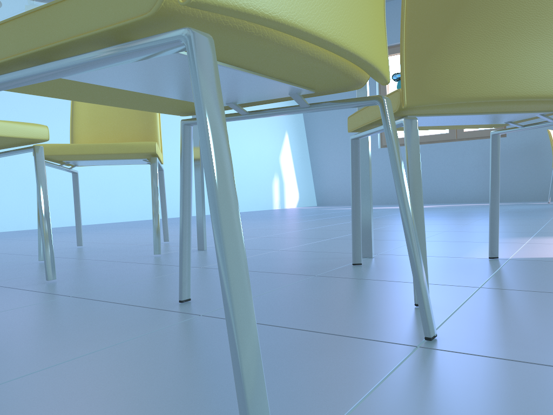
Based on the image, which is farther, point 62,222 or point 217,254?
point 62,222

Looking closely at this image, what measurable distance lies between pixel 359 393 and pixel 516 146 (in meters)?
5.45

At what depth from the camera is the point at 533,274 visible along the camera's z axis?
1.02m

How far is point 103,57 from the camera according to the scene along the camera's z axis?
39 centimetres

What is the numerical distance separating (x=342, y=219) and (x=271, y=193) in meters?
2.55

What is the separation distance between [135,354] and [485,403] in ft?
1.31

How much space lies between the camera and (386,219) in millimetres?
3033

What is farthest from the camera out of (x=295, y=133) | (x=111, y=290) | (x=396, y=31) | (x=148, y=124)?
(x=295, y=133)

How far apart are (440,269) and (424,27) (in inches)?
22.1

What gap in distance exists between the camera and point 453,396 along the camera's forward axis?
44cm

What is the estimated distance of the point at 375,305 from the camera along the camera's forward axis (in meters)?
0.80

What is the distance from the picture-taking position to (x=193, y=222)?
138 inches

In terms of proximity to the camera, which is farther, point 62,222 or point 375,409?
point 62,222

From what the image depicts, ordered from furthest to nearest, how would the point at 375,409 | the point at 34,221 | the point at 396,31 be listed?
the point at 396,31
the point at 34,221
the point at 375,409

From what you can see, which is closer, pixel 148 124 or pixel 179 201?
pixel 148 124

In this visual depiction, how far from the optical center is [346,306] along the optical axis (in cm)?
80

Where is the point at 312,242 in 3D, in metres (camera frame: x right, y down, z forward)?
(0.14, 0.13, 1.83)

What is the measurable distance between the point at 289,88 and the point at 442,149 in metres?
5.40

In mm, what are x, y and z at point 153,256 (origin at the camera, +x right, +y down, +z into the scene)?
(-407, 162, 1585)

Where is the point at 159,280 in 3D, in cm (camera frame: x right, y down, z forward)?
(-27, 17, 112)

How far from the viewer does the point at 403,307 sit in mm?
779

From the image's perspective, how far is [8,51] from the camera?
0.47 metres

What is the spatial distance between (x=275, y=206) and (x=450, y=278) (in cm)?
481
